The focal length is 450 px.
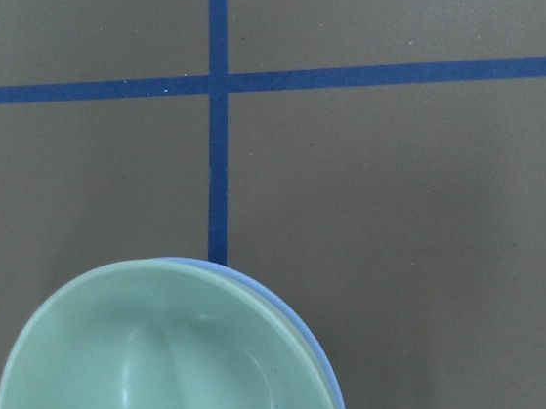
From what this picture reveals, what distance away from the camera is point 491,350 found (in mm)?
208

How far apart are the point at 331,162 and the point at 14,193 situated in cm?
17.5

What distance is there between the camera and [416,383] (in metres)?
0.212

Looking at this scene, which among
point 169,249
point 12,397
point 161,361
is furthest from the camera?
point 169,249

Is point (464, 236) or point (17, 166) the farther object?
point (17, 166)

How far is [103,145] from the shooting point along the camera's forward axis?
0.246 metres

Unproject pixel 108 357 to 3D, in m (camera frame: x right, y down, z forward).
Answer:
(-0.072, 0.068, 0.200)

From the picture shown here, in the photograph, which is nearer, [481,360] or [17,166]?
[481,360]

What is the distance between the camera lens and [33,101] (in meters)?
0.254

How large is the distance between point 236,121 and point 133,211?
72mm

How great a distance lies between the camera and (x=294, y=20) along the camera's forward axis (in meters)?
0.234

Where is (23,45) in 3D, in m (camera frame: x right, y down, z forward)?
(-0.140, -0.089, 0.257)

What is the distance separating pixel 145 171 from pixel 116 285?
7.6cm

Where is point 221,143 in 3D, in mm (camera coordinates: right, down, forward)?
(-27, -31, 236)

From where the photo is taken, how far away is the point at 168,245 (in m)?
0.236

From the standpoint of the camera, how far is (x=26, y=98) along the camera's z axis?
10.03 inches

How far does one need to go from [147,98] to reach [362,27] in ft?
0.389

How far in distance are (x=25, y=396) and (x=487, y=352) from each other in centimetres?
20.2

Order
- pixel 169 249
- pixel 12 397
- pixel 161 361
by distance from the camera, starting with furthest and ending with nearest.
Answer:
pixel 169 249, pixel 161 361, pixel 12 397

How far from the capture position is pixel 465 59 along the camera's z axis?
219mm

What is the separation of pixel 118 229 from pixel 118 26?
11.1 centimetres

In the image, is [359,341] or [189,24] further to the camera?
[189,24]

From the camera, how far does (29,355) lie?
0.598 ft
